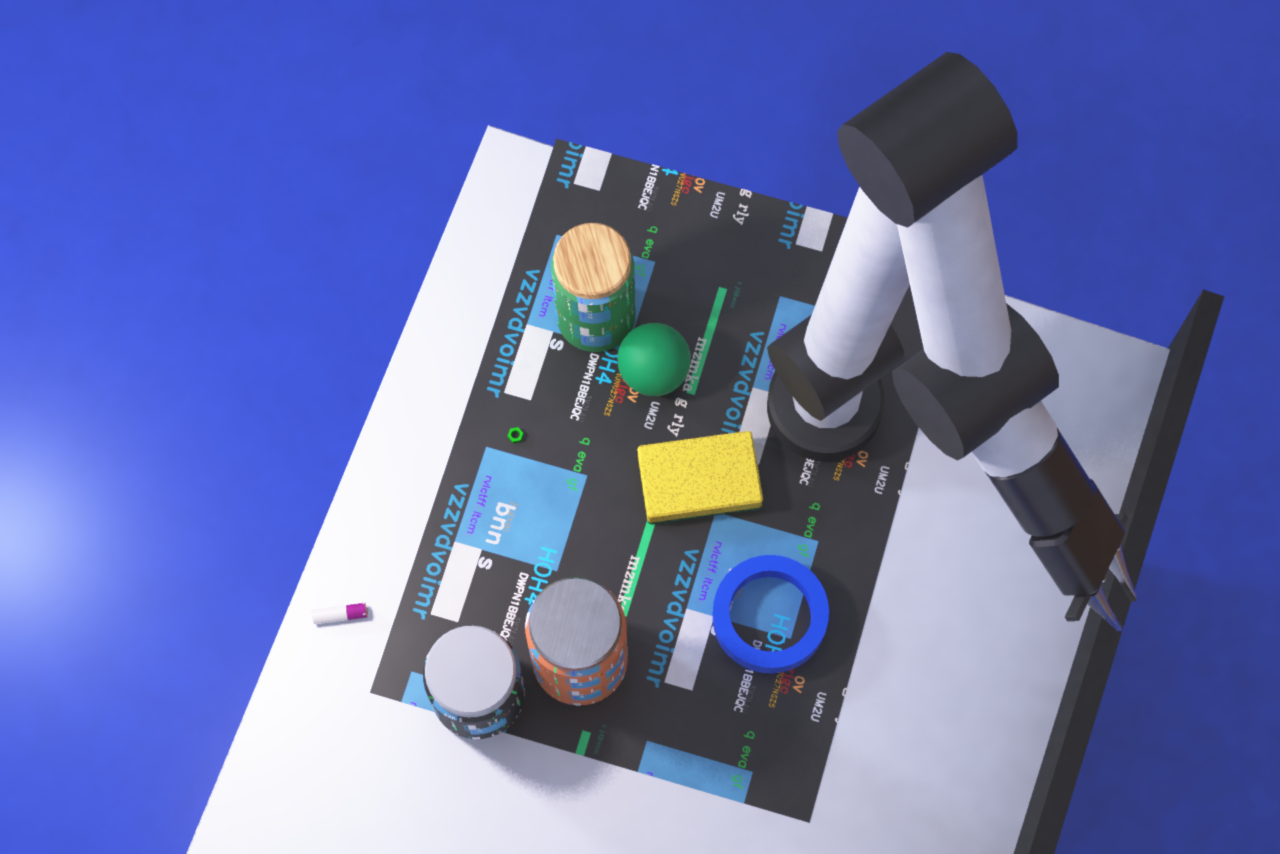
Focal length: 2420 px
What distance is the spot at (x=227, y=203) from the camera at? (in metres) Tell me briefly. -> The depth at the spot at (x=227, y=203) is 3.17 m.
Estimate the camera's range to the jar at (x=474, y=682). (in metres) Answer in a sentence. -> The range from the camera to the jar at (x=474, y=682) is 2.10 m.
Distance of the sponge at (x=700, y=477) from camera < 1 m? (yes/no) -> No.
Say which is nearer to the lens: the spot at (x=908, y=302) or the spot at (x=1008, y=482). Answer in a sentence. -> Checking the spot at (x=908, y=302) against the spot at (x=1008, y=482), the one with less depth is the spot at (x=1008, y=482).
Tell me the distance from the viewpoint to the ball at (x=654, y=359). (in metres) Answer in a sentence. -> Relative to the camera, the ball at (x=654, y=359) sits at a depth of 2.24 m.
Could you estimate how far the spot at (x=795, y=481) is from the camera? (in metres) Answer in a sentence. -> The photo places the spot at (x=795, y=481) at a depth of 2.27 m.
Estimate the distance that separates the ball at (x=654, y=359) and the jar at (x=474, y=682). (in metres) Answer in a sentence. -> The estimated distance from the jar at (x=474, y=682) to the ball at (x=654, y=359) is 0.35 m.
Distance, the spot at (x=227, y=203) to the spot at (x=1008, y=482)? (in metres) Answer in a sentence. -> Between the spot at (x=227, y=203) and the spot at (x=1008, y=482), the distance is 1.64 m.
